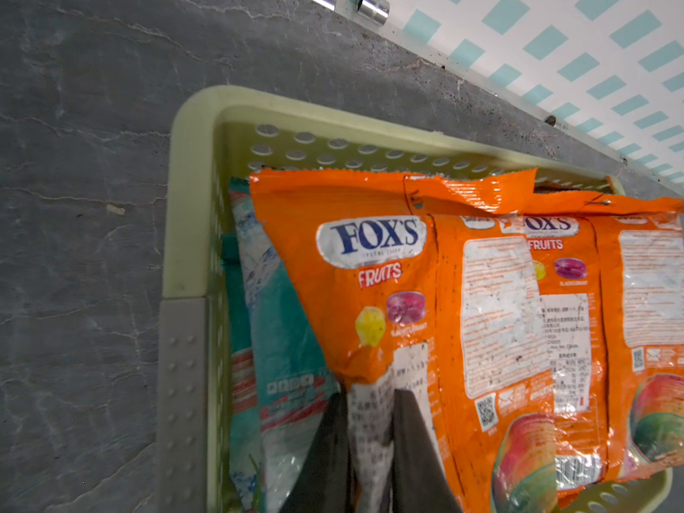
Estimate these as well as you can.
- camera-nearest of point (325, 130) and point (406, 396): point (406, 396)
- farther from camera (point (293, 356) vs point (357, 24)): point (357, 24)
- point (301, 412) depth value (m): 0.104
- point (64, 145) z distance from camera (m): 0.150
- distance from camera to point (189, 84) (m): 0.174
- Euclidean point (357, 24)–point (406, 396) (m): 0.258
- true distance point (325, 130) to point (301, 412) (m): 0.101
- point-to-point distance point (189, 84)–point (293, 356) (m): 0.162
